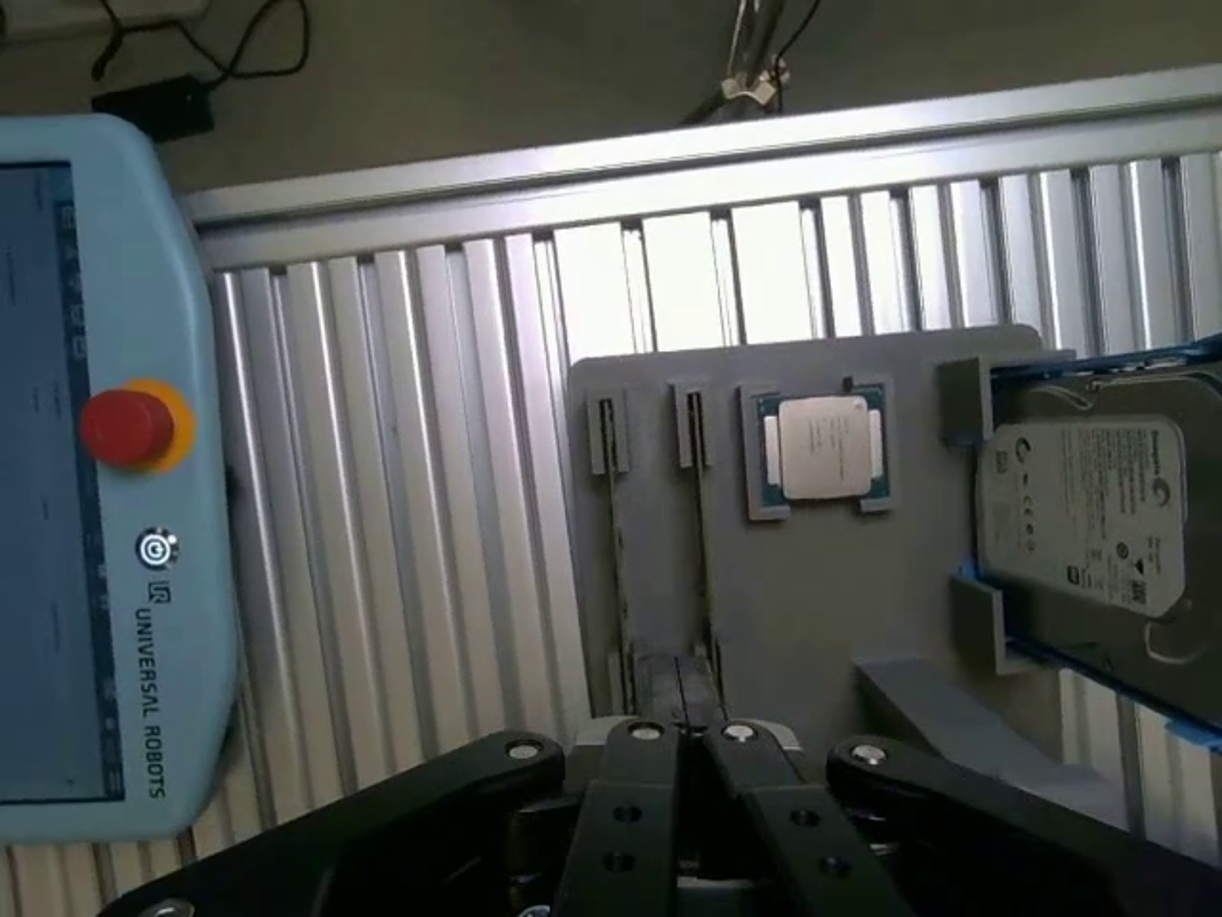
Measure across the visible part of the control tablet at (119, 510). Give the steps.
True span ~ 29.3 cm
Edge pixels: (119, 121), (119, 839)
Span in the image = 839 - 121 = 718 px
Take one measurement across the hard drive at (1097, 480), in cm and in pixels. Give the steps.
True span ~ 10.7 cm
Edge pixels: (1097, 360), (1097, 679)
Span in the image = 679 - 360 = 319 px
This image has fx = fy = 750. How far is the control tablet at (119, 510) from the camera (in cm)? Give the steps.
Distance from the camera = focal length * true span / span in the image = 750 * 29.3 / 718 = 30.6 cm
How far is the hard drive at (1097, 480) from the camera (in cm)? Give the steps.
Distance from the camera = focal length * true span / span in the image = 750 * 10.7 / 319 = 25.2 cm
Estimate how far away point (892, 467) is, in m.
0.318
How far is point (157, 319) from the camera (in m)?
0.297
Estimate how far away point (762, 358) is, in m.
0.329
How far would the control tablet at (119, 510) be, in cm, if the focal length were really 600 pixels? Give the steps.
Distance from the camera = focal length * true span / span in the image = 600 * 29.3 / 718 = 24.5 cm
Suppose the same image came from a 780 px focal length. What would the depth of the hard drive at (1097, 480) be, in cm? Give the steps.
Distance from the camera = focal length * true span / span in the image = 780 * 10.7 / 319 = 26.2 cm
